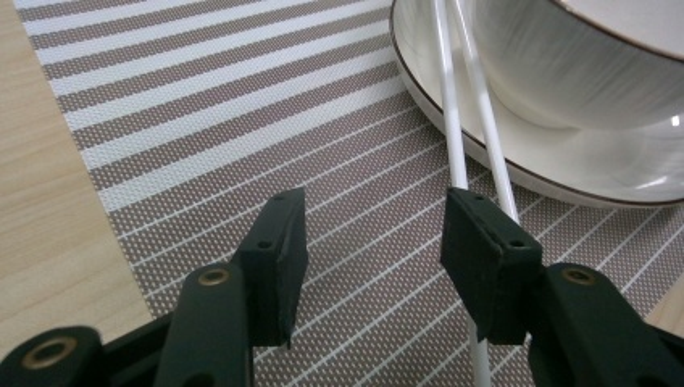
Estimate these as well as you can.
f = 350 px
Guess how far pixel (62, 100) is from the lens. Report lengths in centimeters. Approximately 15.6 centimeters.
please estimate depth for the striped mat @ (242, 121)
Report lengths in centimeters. Estimated at 16.6 centimeters.
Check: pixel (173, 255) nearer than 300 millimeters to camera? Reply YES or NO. YES
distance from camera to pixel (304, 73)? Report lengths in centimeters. 18.9 centimeters.
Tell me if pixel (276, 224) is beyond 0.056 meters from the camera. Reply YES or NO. YES
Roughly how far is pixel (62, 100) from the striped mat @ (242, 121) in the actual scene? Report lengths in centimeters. Around 8.0 centimeters, point to point.
